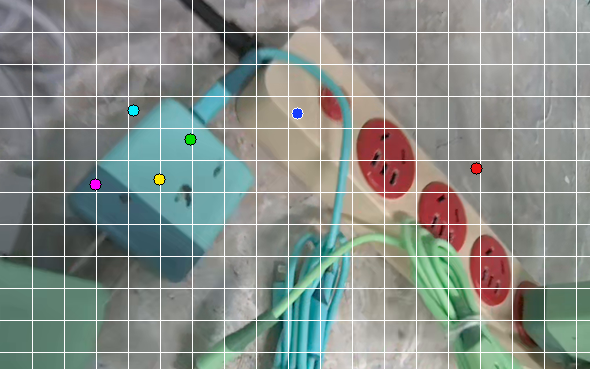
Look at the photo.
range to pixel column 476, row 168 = 280 mm
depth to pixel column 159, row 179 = 134 mm
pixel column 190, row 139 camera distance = 142 mm
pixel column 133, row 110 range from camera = 163 mm
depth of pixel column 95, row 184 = 126 mm
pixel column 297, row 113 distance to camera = 171 mm
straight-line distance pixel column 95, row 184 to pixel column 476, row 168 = 250 mm
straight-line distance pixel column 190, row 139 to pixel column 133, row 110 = 36 mm
